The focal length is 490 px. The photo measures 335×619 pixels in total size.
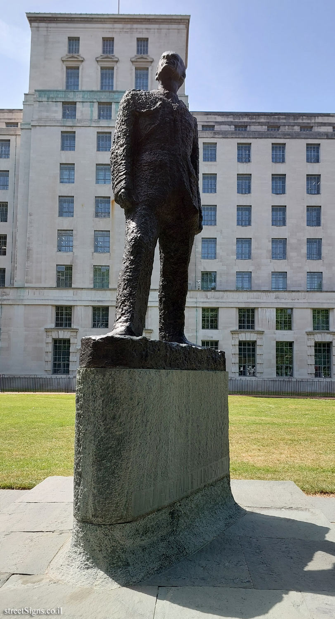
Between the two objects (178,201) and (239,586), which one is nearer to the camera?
(239,586)

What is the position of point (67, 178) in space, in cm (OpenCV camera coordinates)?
(-844, -1116, 4134)

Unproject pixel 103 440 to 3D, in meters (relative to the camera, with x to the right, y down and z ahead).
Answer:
(-0.41, 0.86, 3.17)

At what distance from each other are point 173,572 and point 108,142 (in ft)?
137

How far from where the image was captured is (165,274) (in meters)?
5.03

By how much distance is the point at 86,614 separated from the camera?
2648mm

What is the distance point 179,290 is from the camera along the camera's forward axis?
5055 mm

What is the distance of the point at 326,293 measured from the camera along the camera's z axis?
4025cm

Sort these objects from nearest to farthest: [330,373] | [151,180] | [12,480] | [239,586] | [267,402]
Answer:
[239,586] < [151,180] < [12,480] < [267,402] < [330,373]

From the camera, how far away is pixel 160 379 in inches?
143

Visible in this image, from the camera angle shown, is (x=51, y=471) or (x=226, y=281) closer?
(x=51, y=471)

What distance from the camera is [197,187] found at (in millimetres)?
5031

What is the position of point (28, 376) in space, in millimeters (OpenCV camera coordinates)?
(-10769, 5193, 37719)

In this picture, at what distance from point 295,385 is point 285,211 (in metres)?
15.2

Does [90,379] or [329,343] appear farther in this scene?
[329,343]

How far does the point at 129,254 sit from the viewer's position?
409 cm

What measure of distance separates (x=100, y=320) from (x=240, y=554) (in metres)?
36.8

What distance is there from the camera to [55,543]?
373 centimetres

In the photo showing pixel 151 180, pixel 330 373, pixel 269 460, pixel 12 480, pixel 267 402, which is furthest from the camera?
pixel 330 373

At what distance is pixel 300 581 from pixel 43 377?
34.6m

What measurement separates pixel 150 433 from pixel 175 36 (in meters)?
47.3

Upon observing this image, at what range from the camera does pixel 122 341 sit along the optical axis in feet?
11.0

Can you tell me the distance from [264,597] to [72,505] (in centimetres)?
253
